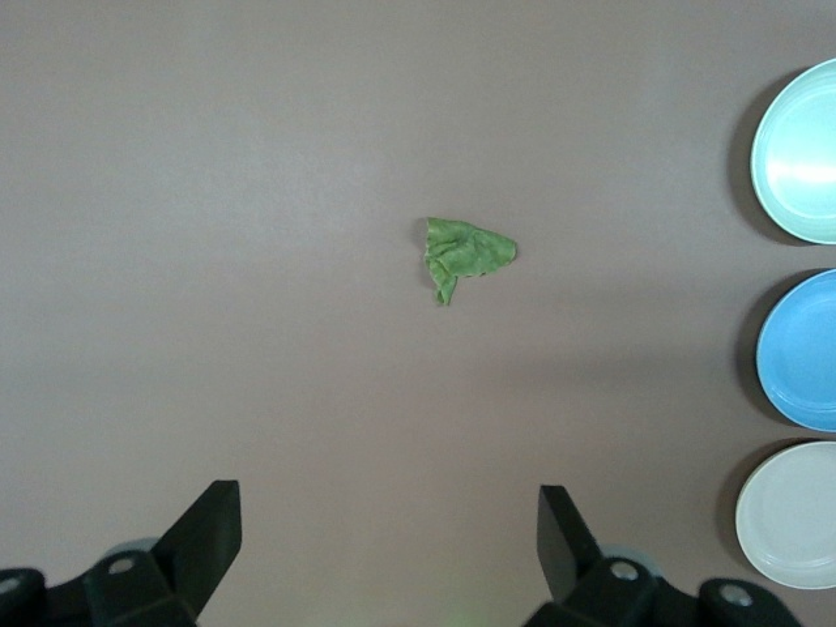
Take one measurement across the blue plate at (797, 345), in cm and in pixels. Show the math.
True size ≈ 16.5 cm
Opposite edges: (796, 286), (796, 422)
Size in pixels = 422 − 286 = 136 px
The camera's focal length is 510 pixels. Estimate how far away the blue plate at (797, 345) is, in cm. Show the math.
Depth = focal length × true size ÷ size in pixels = 510 × 16.5 ÷ 136 = 61.9 cm
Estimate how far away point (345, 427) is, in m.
0.647
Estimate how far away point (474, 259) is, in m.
0.601
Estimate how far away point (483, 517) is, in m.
0.660
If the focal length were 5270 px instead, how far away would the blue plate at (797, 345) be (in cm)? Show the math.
Depth = focal length × true size ÷ size in pixels = 5270 × 16.5 ÷ 136 = 639.4 cm
